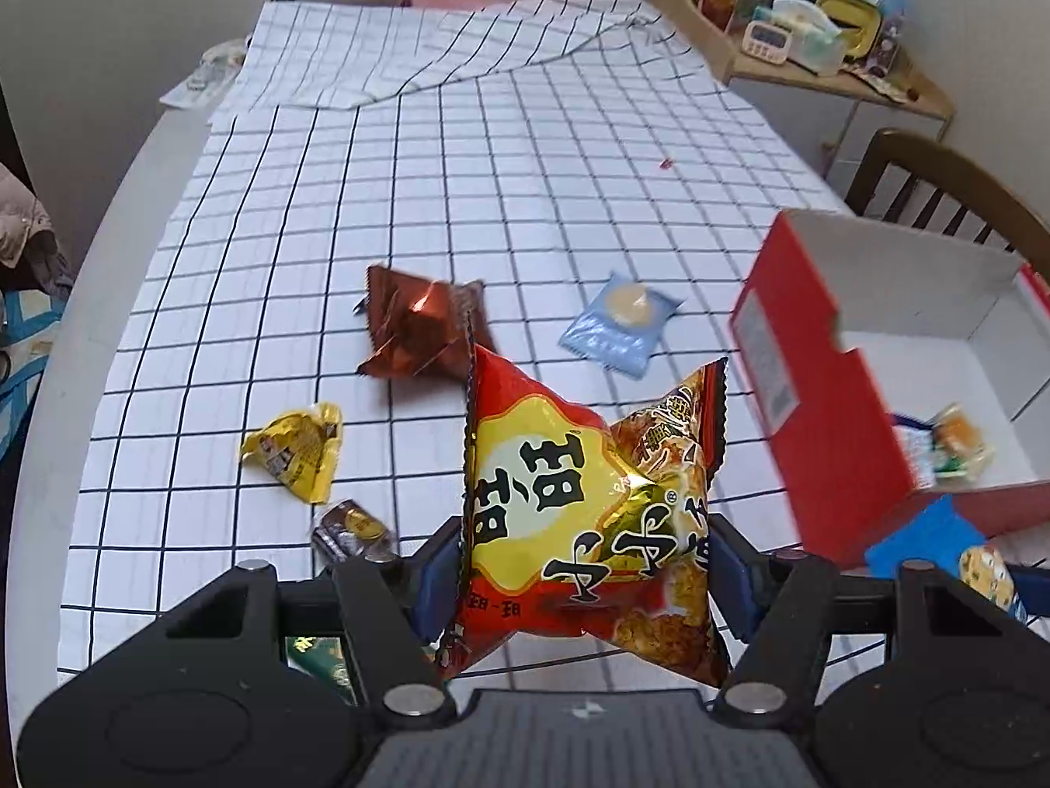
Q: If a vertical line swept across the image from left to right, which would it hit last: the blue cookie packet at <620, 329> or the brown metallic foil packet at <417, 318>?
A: the blue cookie packet
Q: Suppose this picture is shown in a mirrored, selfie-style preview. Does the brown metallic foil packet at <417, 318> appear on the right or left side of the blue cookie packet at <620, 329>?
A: right
